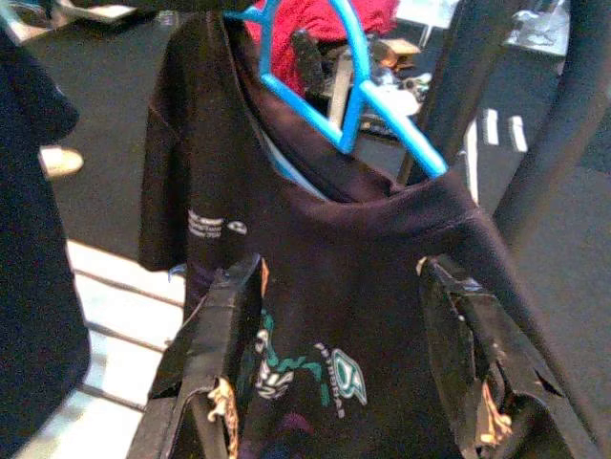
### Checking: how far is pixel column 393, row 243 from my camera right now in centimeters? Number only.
16.2

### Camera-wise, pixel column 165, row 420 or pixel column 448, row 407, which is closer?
pixel column 165, row 420

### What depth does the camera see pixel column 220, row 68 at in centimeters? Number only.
23.1

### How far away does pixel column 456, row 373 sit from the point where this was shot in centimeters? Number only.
7.8

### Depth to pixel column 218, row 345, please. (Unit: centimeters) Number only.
6.9

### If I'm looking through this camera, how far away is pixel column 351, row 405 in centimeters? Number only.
25.8

